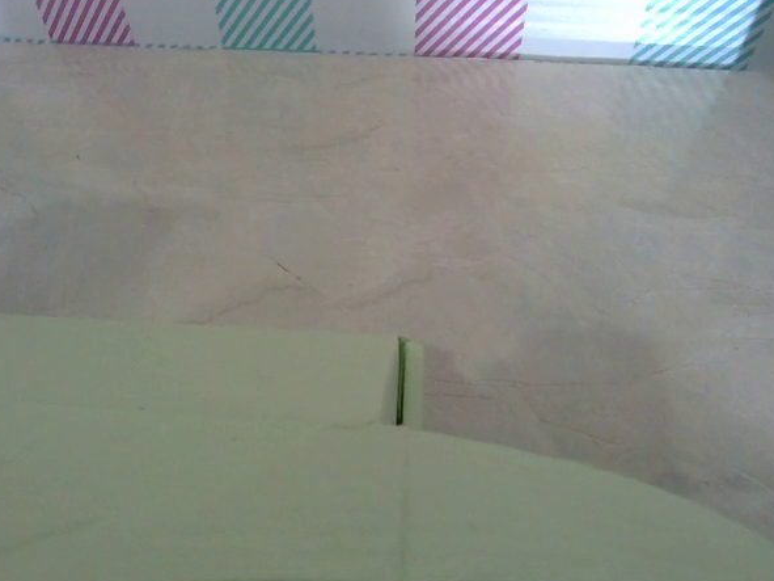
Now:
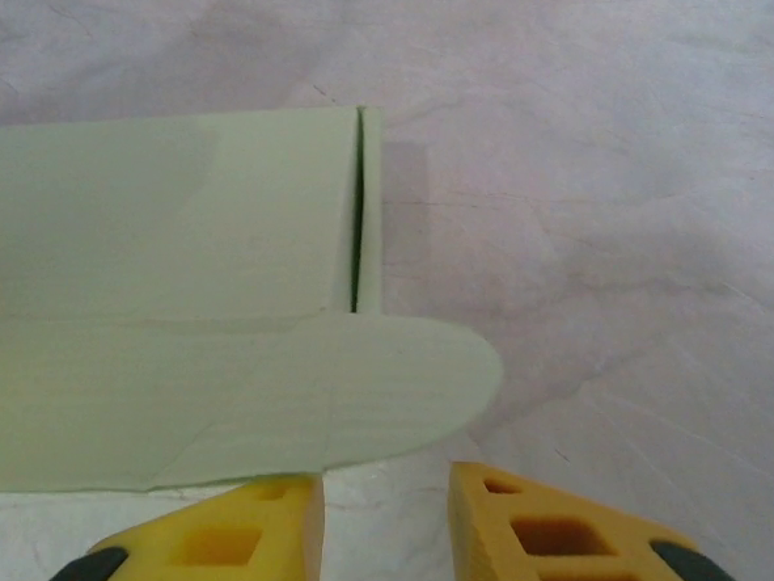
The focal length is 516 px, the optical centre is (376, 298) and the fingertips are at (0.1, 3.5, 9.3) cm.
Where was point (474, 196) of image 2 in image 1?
[459, 383]
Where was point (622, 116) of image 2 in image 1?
[594, 285]
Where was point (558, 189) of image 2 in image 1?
[546, 370]
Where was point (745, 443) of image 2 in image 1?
out of view
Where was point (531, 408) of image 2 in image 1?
out of view
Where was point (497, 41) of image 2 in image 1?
[459, 210]
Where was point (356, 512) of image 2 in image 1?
out of view
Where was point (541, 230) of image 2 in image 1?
[537, 420]
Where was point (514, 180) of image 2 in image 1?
[498, 362]
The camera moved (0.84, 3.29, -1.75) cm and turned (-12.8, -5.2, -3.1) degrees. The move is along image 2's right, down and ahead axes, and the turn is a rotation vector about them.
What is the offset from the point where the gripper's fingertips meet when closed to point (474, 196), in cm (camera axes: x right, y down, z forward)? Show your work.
Same point in image 1: (459, 383)
Lens distortion: small
With the camera's turn undone = (459, 383) rotated by (12.8, 5.2, 3.1) degrees = (505, 273)
Disparity in y = 273 − 196 = 77 px
Pixels from centre = 273 − 298 = -25 px
Depth = (focal length × move down − pixels from centre × move ahead) ÷ disparity = (516 × 3.29 − (-25) × (-1.75)) ÷ 77 = (1697.64 − 43.75) ÷ 77 = 1653.89 ÷ 77 = 21.5 cm
Right of the camera = (x − centre x) × depth ÷ focal length = (474 − 376) × 21.5 ÷ 516 = 4.1 cm
Down from the camera = (y − centre y) × depth ÷ focal length = (196 − 298) × 21.5 ÷ 516 = -4.2 cm
Offset = (right, down, depth) − fingertips = (4.1, -4.2, 21.5) − (0.1, 3.5, 9.3) = (4.0, -7.7, 12.2) cm
If I closed now, would that point be between the fingertips? no
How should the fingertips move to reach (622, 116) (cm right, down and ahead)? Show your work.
Same point in image 1: (594, 285)
Lens distortion: small
With the camera's turn undone = (594, 285) rotated by (12.8, 5.2, 3.1) degrees = (663, 178)
Disparity in y = 178 − 116 = 62 px
Pixels from centre = 178 − 298 = -120 px
Depth = (focal length × move down − pixels from centre × move ahead) ÷ disparity = (516 × 3.29 − (-120) × (-1.75)) ÷ 62 = (1697.64 − 210) ÷ 62 = 1487.64 ÷ 62 = 24.0 cm
Right of the camera ≈ 11.6 cm
Down from the camera ≈ -8.6 cm
Offset = (right, down, depth) − fingertips = (11.6, -8.6, 24.0) − (0.1, 3.5, 9.3) = (11.5, -12.1, 14.7) cm
If I closed now, would that point be between the fingertips? no
